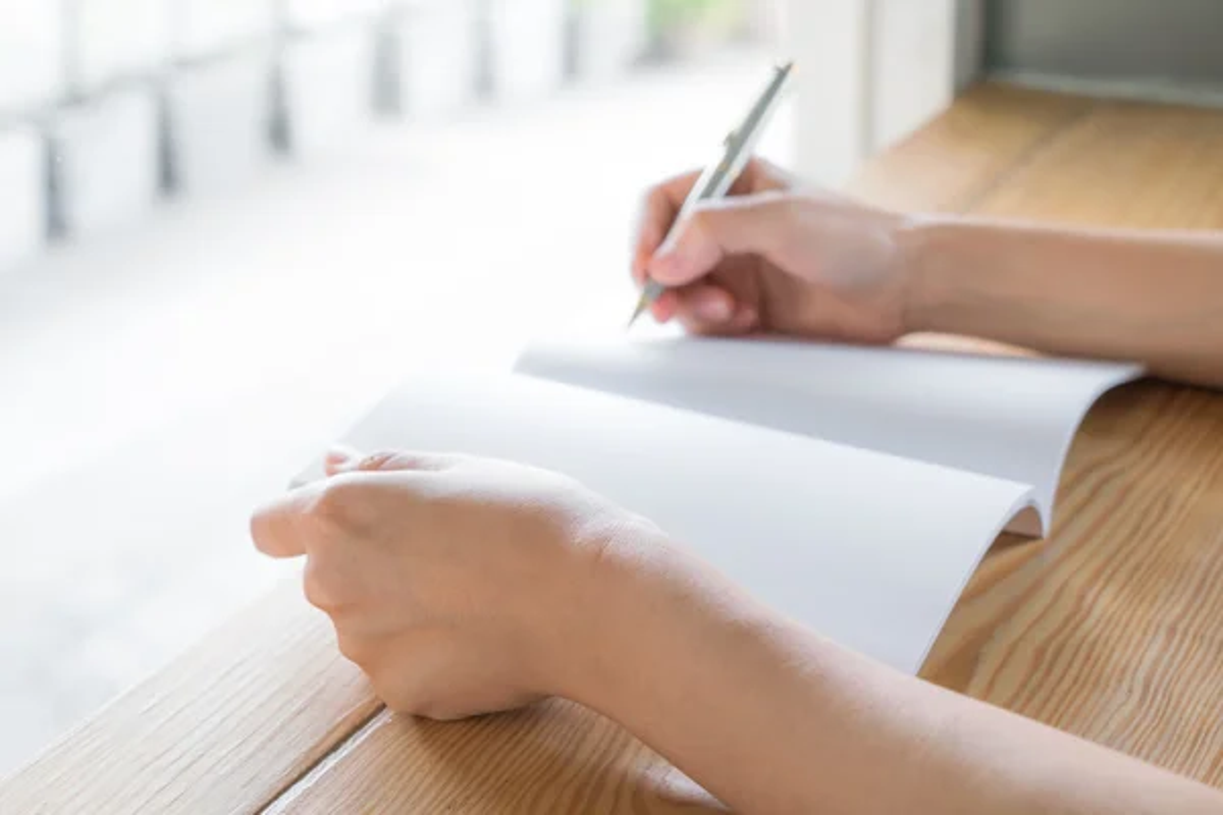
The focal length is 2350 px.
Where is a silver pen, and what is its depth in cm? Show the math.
Location: (726, 168)
Opposite edges: (628, 327), (789, 64)
Apparent size = sqrt((789 - 628)**2 + (327 - 64)**2) = 308 px
Actual size ~ 12.0 cm
Depth = focal length * actual size / apparent size = 2350 * 12.0 / 308 = 91.6 cm
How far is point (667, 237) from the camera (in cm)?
90.9
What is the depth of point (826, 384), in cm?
82.1
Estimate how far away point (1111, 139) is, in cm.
114.4
